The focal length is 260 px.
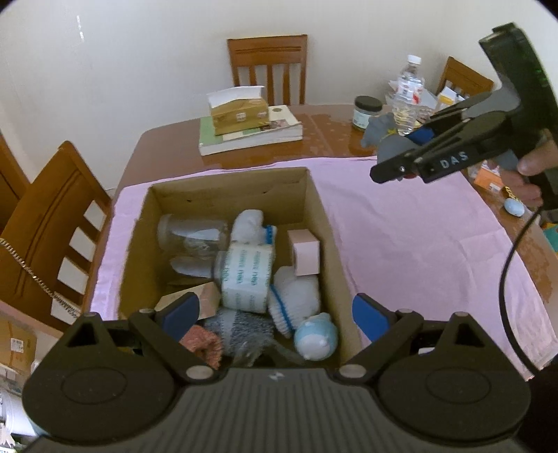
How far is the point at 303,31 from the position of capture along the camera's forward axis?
1.00 metres

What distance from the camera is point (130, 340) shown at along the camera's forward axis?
0.261ft

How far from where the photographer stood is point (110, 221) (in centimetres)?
43.8

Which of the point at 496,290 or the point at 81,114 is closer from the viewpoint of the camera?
the point at 496,290

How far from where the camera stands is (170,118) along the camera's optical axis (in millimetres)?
1280

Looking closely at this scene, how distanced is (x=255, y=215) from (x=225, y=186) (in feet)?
0.19

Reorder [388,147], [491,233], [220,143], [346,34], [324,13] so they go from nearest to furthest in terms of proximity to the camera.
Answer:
[388,147] → [491,233] → [220,143] → [324,13] → [346,34]

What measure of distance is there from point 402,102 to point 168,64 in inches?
44.62

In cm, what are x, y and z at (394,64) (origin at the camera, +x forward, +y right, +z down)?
(115.4, 68.4, -97.9)

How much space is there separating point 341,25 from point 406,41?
0.41m

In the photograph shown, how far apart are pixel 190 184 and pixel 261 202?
10.2 cm

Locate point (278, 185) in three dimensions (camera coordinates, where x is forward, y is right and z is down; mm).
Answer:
(350, 3, -66)

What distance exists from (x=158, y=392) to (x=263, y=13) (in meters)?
1.39

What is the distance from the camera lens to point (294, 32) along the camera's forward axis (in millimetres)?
1006

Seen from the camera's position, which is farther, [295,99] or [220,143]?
[295,99]

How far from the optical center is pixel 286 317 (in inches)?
11.04

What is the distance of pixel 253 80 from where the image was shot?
1146mm

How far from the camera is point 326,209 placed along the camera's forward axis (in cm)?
43.0

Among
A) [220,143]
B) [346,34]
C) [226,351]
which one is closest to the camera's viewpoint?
[226,351]

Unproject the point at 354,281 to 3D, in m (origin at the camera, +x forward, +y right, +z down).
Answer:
(0.347, 0.110, 0.066)

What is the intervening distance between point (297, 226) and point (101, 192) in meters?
0.49

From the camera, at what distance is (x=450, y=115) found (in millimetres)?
202

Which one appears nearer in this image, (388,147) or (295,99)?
(388,147)
